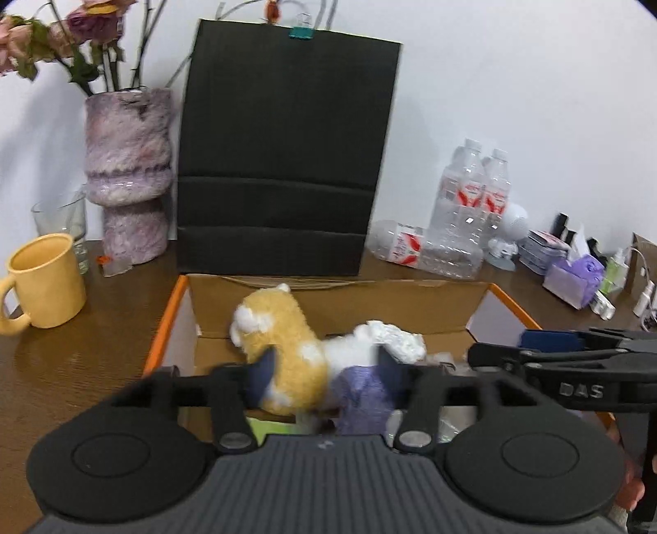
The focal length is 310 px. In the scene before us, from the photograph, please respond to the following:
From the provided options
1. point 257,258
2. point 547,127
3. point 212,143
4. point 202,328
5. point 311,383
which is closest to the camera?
point 311,383

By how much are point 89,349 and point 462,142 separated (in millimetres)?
631

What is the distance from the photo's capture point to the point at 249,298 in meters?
0.223

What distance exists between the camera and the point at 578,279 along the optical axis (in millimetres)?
422

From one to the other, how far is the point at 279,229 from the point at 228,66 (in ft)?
0.705

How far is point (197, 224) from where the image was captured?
0.353 meters

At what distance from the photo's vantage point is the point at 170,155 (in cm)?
35.1

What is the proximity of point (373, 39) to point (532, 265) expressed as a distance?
21.97 inches

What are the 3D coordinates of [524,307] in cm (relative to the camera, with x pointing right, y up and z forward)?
(32.6, -5.1, 43.1)

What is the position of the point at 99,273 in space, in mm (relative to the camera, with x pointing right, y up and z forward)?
(-316, 3, 341)

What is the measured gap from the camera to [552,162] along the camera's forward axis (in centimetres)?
53.5

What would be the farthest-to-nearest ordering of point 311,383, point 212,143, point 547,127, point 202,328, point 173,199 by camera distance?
point 547,127, point 173,199, point 212,143, point 202,328, point 311,383

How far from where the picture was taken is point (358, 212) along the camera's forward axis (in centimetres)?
39.2

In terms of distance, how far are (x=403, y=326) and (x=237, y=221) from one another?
0.232 m

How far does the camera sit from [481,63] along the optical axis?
405 millimetres

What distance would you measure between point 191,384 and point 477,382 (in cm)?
8.9

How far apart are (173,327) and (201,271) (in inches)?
7.55

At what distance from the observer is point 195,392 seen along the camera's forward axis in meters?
0.084

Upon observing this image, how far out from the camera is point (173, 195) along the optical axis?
41.8cm

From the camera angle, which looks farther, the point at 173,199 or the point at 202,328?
the point at 173,199

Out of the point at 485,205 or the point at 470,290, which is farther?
the point at 485,205

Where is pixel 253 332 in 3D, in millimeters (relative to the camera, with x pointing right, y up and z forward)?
(-52, -40, 212)

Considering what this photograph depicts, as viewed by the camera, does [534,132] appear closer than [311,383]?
No
